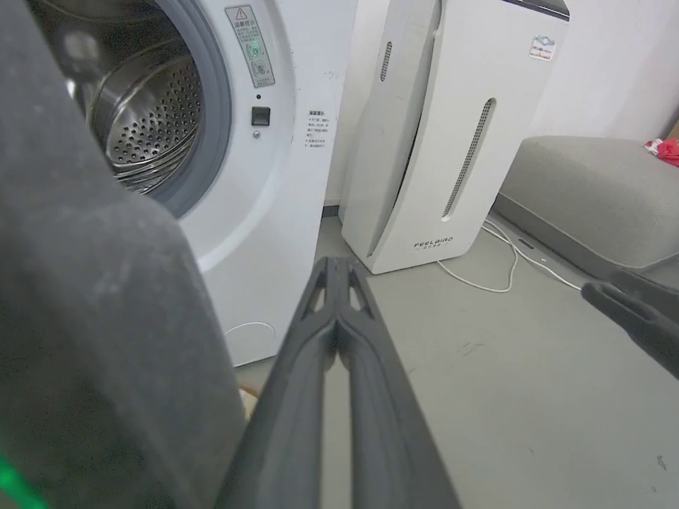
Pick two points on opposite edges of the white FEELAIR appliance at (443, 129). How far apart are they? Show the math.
Actual size: about 39.6 cm
Endpoints: (364, 109), (517, 149)
Apparent size = sqrt((517 - 364)^2 + (149 - 109)^2) = 158 px
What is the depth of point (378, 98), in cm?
83.2
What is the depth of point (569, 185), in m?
1.119
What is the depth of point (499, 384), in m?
0.764
